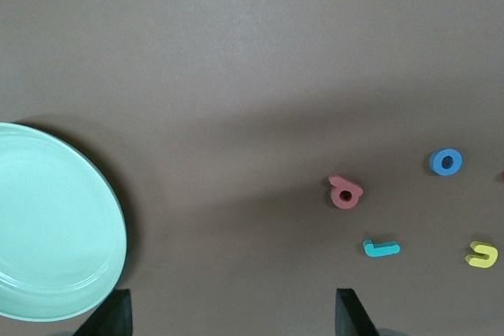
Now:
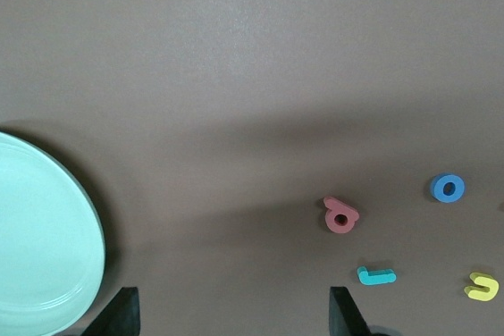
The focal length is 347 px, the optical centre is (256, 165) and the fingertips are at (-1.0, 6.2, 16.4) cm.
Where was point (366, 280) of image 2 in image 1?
[372, 252]
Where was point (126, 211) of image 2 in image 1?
[144, 197]
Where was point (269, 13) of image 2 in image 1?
[270, 3]
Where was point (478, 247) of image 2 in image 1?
[477, 217]
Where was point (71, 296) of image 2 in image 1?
[96, 277]
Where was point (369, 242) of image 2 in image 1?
[373, 216]
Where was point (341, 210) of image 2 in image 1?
[345, 186]
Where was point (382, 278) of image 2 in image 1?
[386, 250]
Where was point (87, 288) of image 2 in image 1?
[110, 269]
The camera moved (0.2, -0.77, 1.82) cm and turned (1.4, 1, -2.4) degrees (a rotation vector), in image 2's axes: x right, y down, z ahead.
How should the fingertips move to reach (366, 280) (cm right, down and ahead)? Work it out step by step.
Same point in image 1: (372, 252)
Lens distortion: small
Without the rotation = (372, 252) rotated by (-1.4, -1, 2.4) degrees = (362, 265)
Disparity in y = 265 − 280 = -15 px
Pixels from centre = 265 − 165 = 100 px
Depth = (focal length × move down − pixels from centre × move ahead) ÷ disparity = (347 × (-0.77) − 100 × 1.82) ÷ (-15) = (-267.19 − 182) ÷ (-15) = -449.19 ÷ (-15) = 29.9 cm
Right of the camera = (x − centre x) × depth ÷ focal length = (366 − 256) × 29.9 ÷ 347 = 9.5 cm
Down from the camera = (y − centre y) × depth ÷ focal length = (280 − 165) × 29.9 ÷ 347 = 9.9 cm
Offset = (right, down, depth) − fingertips = (9.5, 9.9, 29.9) − (-1.0, 6.2, 16.4) = (10.5, 3.7, 13.5) cm
Between the fingers? no
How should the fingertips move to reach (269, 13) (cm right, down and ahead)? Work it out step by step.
Same point in image 1: (270, 3)
Lens distortion: small
Without the rotation = (270, 3) rotated by (-1.4, -1, 2.4) degrees = (270, 14)
Disparity in x = 270 − 269 = 1 px, too small to triangulate
Depth ≈ 26.0 cm
Right of the camera = (x − centre x) × depth ÷ focal length = (269 − 256) × 26.0 ÷ 347 = 1.0 cm
Down from the camera = (y − centre y) × depth ÷ focal length = (13 − 165) × 26.0 ÷ 347 = -11.4 cm
Offset = (right, down, depth) − fingertips = (1.0, -11.4, 26.0) − (-1.0, 6.2, 16.4) = (2.0, -17.6, 9.6) cm
Between the fingers? no
